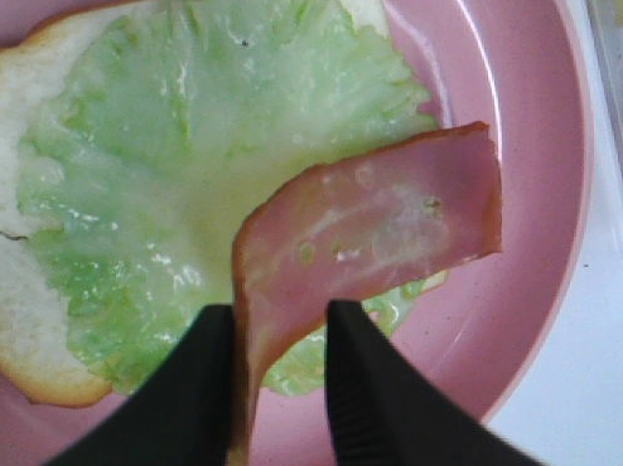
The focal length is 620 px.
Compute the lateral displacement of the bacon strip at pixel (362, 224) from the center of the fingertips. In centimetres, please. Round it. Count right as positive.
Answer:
2
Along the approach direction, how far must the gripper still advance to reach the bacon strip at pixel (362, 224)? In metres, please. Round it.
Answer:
0.04
